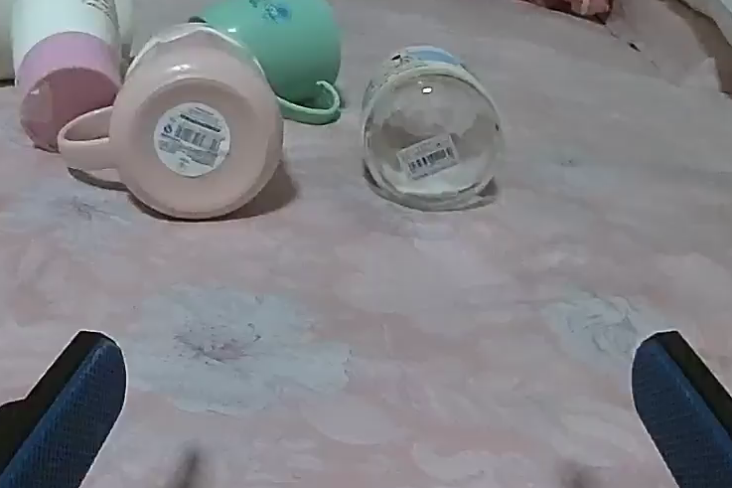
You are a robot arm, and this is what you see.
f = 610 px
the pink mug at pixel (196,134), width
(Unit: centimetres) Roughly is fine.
8
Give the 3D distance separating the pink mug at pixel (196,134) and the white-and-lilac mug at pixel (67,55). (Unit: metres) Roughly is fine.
0.11
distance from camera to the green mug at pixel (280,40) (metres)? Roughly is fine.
0.40
